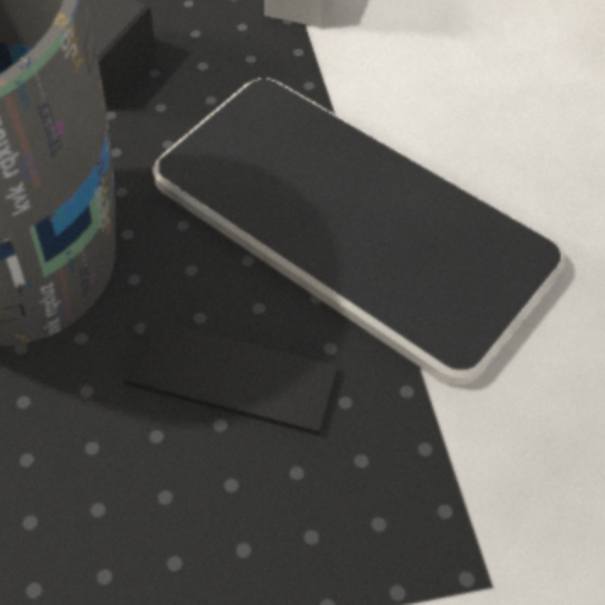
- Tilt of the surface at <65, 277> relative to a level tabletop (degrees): 83 deg
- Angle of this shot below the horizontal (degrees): 57 deg
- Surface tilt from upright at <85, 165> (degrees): 3 deg
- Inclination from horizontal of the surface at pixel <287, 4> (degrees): 90 deg
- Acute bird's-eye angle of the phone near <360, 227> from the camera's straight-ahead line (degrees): 55 deg
